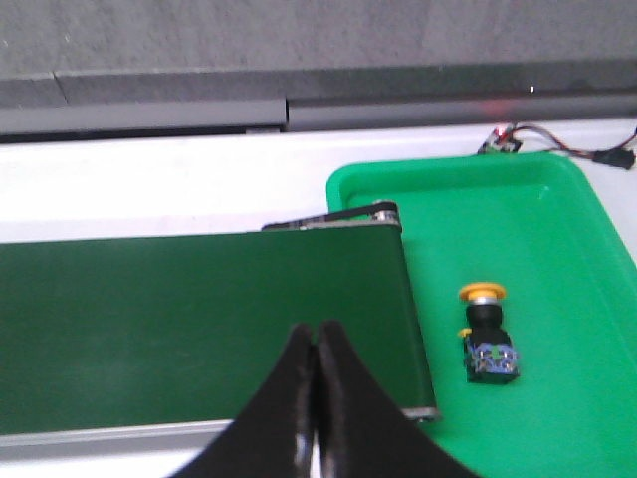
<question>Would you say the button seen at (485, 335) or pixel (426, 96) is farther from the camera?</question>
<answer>pixel (426, 96)</answer>
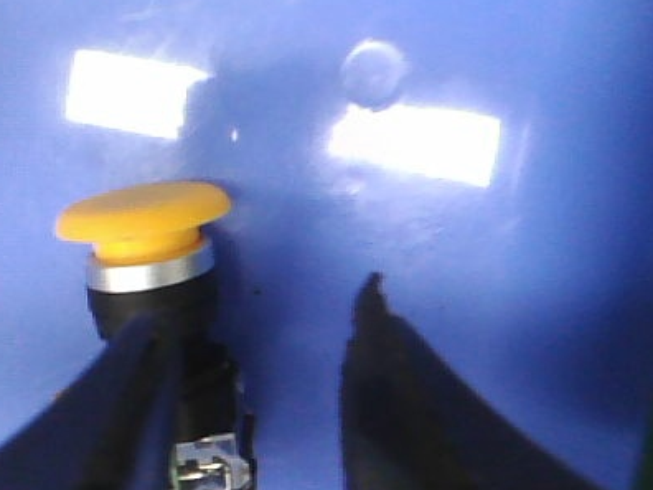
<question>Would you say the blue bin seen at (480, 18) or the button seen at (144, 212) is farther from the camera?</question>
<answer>blue bin</answer>
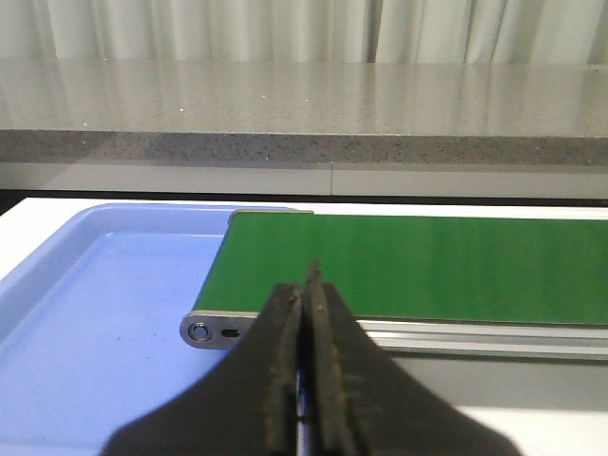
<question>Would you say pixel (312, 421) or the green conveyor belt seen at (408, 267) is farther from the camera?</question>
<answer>green conveyor belt seen at (408, 267)</answer>
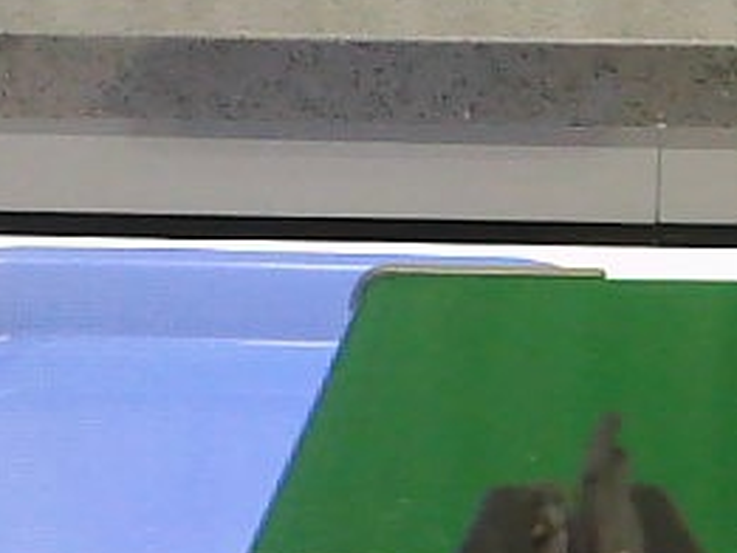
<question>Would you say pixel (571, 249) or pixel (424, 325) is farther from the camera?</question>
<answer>pixel (571, 249)</answer>
